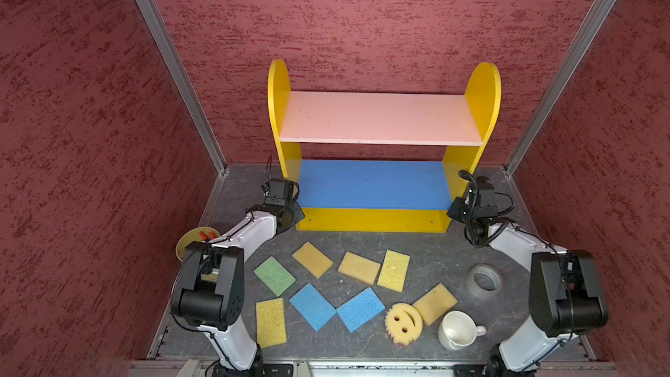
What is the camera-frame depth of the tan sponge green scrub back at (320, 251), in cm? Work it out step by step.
Actual size ≈ 12.0 cm
Edges: (306, 240), (334, 262)
Size in the image = √((334 - 306)² + (262 - 240)²) = 36 px
Focal length ≈ 300 px
Distance = focal length × actual size / size in the image = 300 × 12.0 / 36 = 100.0 cm
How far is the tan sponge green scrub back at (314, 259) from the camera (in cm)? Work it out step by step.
Actual size ≈ 11.6 cm
Edges: (301, 246), (326, 272)
Size in the image = √((326 - 301)² + (272 - 246)²) = 36 px
Distance = focal length × actual size / size in the image = 300 × 11.6 / 36 = 96.7 cm
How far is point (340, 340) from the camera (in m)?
0.817
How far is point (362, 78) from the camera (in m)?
0.970
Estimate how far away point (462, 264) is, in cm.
96.8
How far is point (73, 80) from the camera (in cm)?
60.8
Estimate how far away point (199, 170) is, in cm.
112.0
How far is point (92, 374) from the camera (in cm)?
65.5
